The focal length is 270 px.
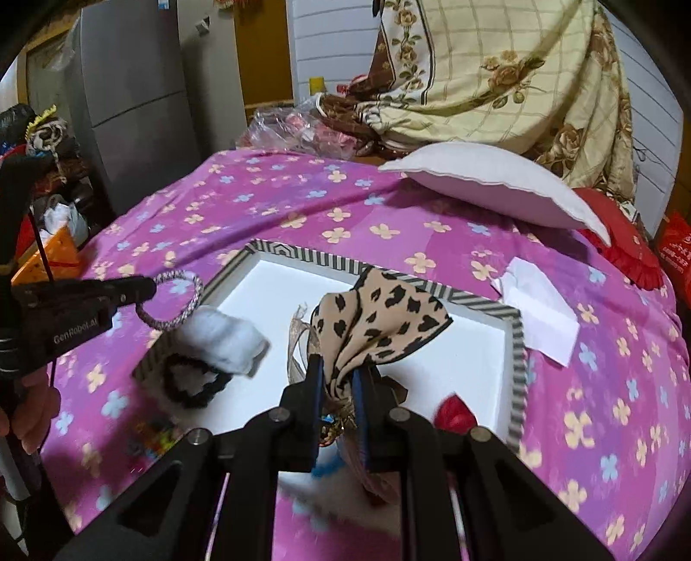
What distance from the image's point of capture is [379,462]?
62 millimetres

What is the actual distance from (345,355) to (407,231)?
32.1 cm

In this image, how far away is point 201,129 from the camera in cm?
130.1

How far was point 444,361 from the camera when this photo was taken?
0.23m

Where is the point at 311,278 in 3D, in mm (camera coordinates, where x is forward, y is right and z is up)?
(316, -27, 20)

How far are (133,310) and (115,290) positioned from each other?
22.5 centimetres

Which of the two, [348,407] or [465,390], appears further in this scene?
[465,390]

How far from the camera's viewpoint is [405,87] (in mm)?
672

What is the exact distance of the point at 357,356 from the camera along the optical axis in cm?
11.0

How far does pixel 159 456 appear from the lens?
16.9 cm

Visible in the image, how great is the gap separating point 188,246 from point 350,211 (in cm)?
27.4

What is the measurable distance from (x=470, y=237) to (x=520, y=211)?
0.362ft

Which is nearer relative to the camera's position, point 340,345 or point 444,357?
point 340,345

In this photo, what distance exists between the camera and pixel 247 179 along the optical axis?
0.57 m

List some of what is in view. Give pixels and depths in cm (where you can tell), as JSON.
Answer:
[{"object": "white pillow", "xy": [488, 181], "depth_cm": 32.1}, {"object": "leopard-print bow hair clip", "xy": [380, 319]}, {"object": "tray", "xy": [516, 345], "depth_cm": 20.7}, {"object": "tie", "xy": [190, 302]}]

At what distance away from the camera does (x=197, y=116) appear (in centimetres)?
122.6

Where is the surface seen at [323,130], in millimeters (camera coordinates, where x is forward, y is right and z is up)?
(729, -33, 528)

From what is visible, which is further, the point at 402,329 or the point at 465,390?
the point at 465,390
